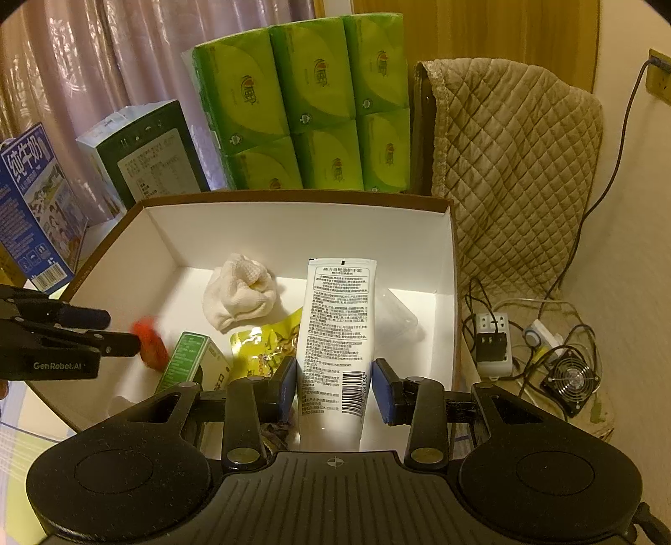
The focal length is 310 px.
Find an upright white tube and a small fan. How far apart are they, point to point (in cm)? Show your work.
Upright white tube: at (338, 319), depth ≈ 13.1 cm
Small fan: at (570, 382), depth ≈ 50.6 cm
Offset in the image plane ≈ 53.1 cm
Depth offset = 50.6 - 13.1 = 37.5 cm
Total distance = sqrt(offset in the image plane^2 + depth offset^2) = sqrt(53.1^2 + 37.5^2) = 65.0 cm
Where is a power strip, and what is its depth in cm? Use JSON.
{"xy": [495, 368], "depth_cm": 56.0}
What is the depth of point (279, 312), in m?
0.33
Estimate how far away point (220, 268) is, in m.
0.36
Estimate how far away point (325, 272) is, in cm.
14.5
